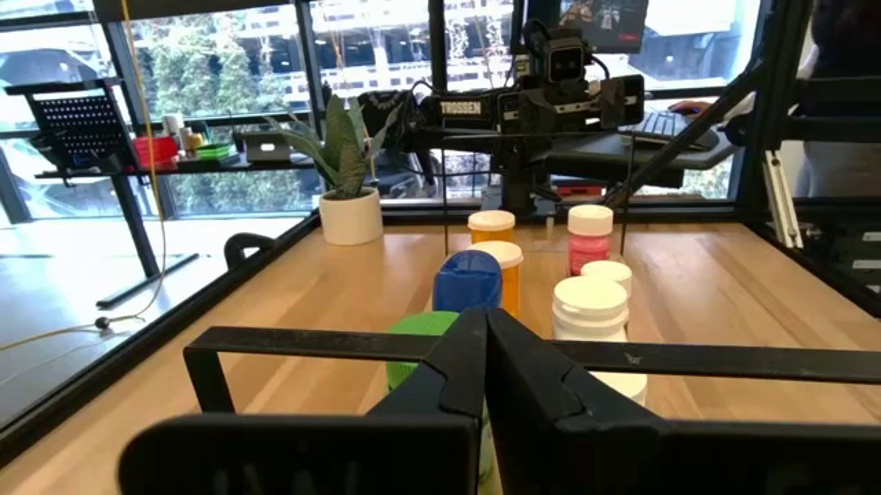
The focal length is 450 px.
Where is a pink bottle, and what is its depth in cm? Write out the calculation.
Pixel: (588, 217)
Edges: (570, 240), (609, 240)
Apparent span = 609 - 570 = 39 px
Real span ≈ 3.5 cm
Depth = focal length * real span / apparent span = 450 * 3.5 / 39 = 40.4 cm
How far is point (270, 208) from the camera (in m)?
3.367
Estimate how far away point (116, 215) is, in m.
3.643
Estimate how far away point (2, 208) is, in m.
3.537
